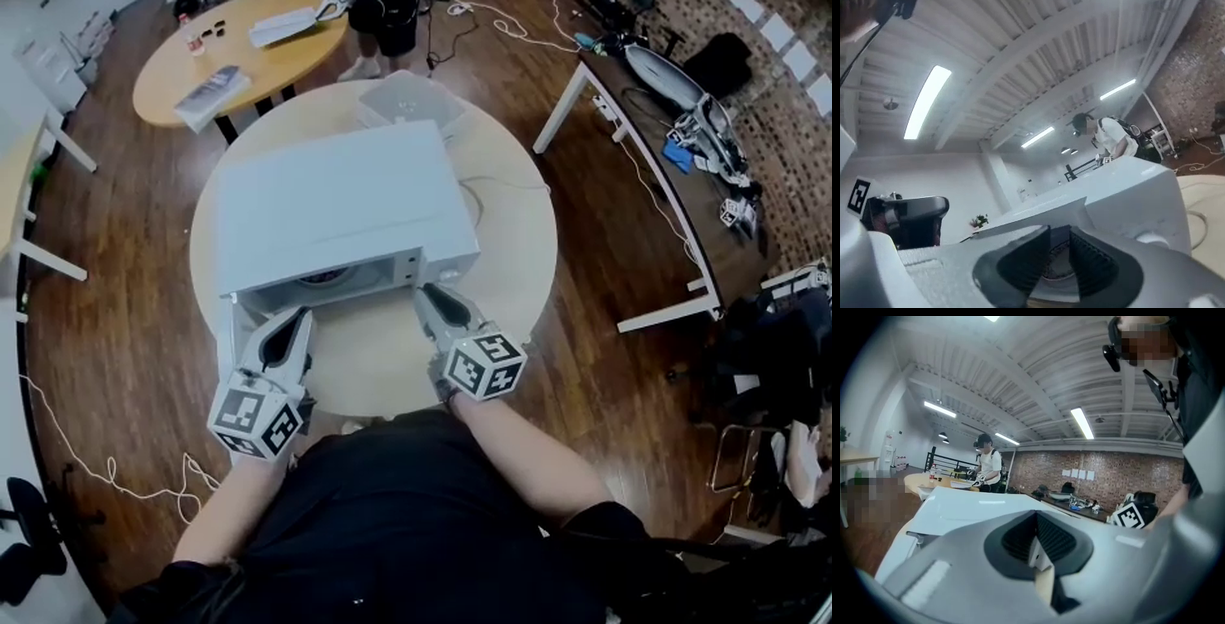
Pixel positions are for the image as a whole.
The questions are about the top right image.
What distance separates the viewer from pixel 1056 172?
503.8 centimetres

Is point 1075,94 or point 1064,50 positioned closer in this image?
point 1064,50

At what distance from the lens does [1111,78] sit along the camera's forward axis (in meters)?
3.09

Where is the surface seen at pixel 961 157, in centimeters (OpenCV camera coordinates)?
(-181.0, 6.8, 310.5)

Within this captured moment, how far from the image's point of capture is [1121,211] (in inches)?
3.66

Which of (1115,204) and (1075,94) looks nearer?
(1115,204)

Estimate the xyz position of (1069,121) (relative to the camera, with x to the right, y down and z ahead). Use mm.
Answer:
(1358, -1250, 4514)

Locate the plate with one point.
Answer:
(1057,266)

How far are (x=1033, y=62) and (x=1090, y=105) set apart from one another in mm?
3024

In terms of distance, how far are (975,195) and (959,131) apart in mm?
1539

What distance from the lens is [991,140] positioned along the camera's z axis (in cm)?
384.1

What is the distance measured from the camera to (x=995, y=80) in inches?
70.13

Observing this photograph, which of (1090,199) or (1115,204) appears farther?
(1090,199)

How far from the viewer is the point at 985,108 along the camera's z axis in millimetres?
2674

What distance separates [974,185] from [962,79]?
89.44 inches

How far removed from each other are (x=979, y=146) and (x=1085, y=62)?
3.53 meters

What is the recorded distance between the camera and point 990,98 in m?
2.48

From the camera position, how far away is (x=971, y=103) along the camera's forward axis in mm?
1977
